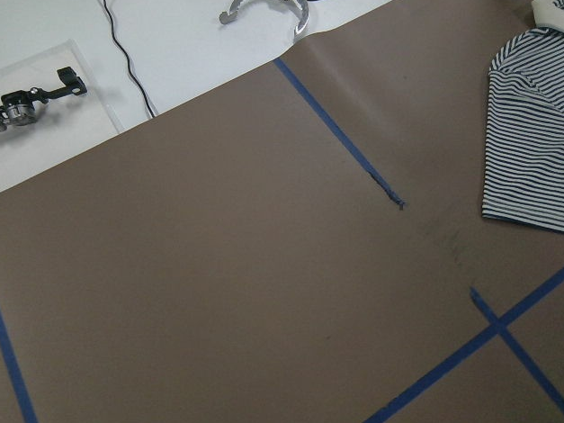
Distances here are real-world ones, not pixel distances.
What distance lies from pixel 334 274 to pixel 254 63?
409mm

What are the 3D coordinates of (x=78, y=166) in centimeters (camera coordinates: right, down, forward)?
(-23.2, -5.1, 47.7)

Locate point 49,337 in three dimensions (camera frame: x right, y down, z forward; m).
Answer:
(-0.222, 0.120, 0.398)

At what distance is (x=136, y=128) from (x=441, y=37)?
0.41 meters

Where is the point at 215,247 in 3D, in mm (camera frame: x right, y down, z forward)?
(-69, 37, 437)

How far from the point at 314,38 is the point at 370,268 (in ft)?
1.05

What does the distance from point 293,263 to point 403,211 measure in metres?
0.13

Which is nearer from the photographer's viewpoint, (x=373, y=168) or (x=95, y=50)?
(x=373, y=168)

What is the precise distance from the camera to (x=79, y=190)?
0.46 meters

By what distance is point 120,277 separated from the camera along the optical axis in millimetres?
423

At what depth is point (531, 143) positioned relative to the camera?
1.609ft

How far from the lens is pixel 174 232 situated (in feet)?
1.45

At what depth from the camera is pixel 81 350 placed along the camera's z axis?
393 millimetres

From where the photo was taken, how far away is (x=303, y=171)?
18.72 inches

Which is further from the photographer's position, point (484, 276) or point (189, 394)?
point (484, 276)

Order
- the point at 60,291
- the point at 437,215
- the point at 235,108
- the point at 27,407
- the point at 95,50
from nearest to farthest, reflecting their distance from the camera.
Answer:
the point at 27,407, the point at 60,291, the point at 437,215, the point at 235,108, the point at 95,50

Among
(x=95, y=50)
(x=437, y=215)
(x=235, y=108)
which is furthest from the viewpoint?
(x=95, y=50)

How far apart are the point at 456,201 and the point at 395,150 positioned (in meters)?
0.09

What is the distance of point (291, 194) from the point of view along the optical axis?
0.46 metres

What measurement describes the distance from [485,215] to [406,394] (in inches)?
8.14

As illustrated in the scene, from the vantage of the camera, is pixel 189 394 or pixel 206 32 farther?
pixel 206 32

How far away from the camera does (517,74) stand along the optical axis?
1.716 ft

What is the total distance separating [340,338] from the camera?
15.68 inches
